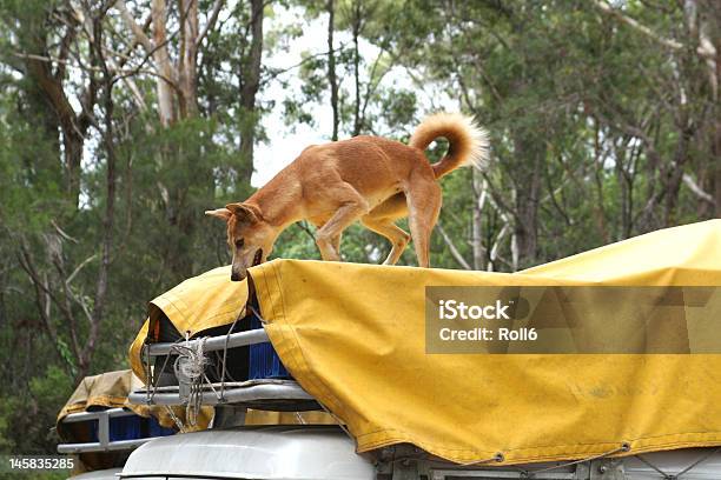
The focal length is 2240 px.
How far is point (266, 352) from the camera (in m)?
8.242
